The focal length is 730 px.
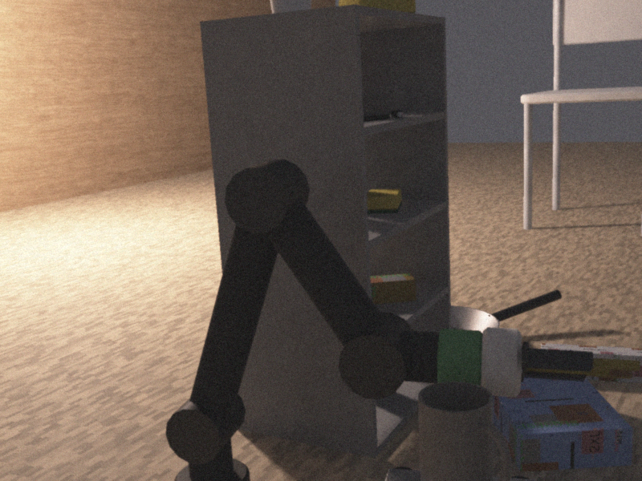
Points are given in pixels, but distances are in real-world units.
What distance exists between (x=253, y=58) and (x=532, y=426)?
0.646m

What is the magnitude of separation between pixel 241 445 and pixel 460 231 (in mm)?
1603

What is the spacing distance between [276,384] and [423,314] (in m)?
0.360

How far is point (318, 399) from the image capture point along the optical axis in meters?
1.097

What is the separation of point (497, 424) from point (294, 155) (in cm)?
52.1

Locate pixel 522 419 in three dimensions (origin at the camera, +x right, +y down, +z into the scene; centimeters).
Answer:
(28.7, 25.6, 104.2)

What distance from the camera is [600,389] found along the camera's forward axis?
1.256 metres

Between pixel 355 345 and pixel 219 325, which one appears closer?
pixel 355 345

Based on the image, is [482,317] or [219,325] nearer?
[219,325]

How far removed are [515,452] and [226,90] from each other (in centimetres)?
66.1

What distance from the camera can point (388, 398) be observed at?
48.91 inches

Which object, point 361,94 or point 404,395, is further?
point 404,395

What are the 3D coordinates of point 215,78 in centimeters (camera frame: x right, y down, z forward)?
(-15.3, -23.6, 106.0)

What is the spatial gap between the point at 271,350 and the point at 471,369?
0.399 metres

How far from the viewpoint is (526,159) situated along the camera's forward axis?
8.153 ft

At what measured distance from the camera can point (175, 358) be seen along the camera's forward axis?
1512 millimetres

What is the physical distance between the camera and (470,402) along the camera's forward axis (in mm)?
779

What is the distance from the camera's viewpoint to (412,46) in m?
1.262

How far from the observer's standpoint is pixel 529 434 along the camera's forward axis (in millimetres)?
1000

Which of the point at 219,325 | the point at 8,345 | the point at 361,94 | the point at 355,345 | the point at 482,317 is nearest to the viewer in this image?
the point at 355,345

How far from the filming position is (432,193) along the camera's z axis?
1303 mm

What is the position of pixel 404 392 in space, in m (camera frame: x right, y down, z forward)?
(0.143, 0.263, 1.261)

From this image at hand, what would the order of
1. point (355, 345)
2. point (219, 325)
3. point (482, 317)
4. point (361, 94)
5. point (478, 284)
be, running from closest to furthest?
point (355, 345)
point (219, 325)
point (361, 94)
point (482, 317)
point (478, 284)
